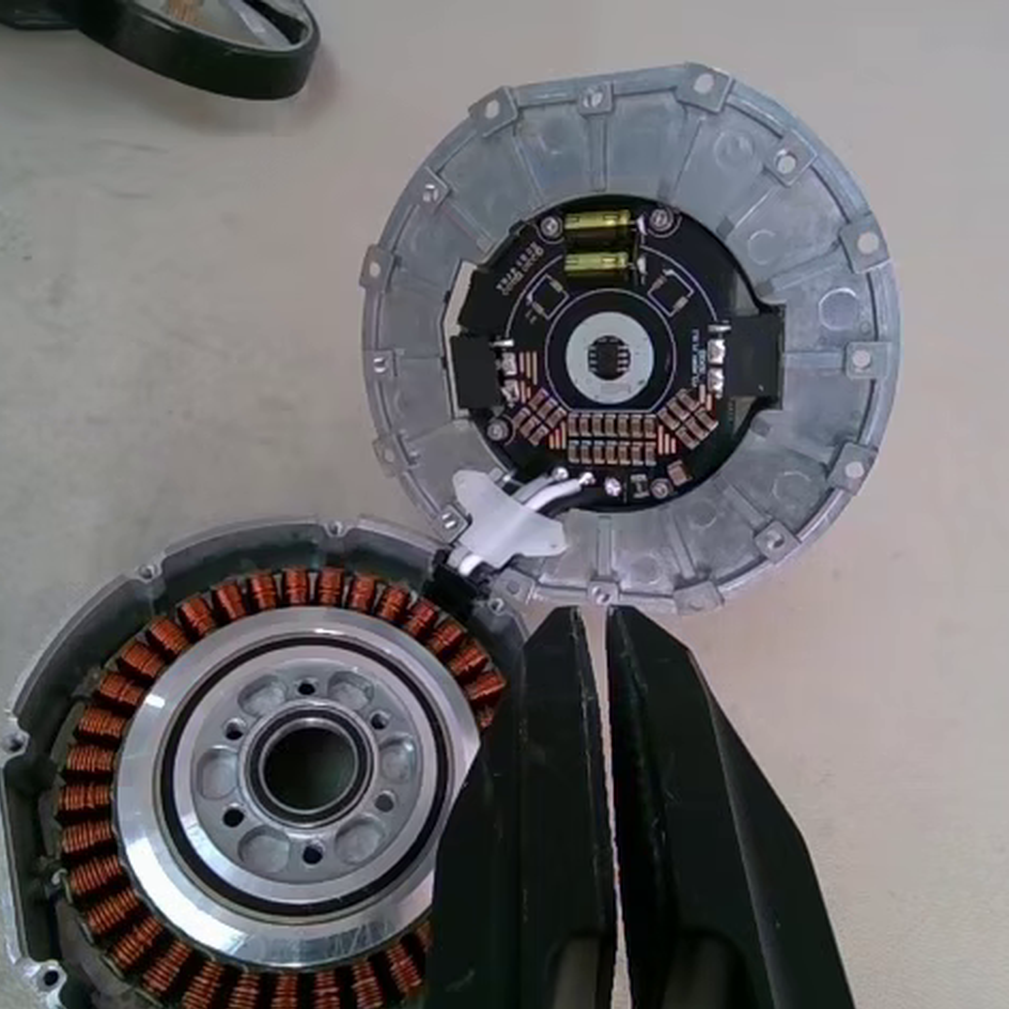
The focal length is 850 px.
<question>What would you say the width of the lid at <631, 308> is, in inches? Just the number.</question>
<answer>3.3</answer>
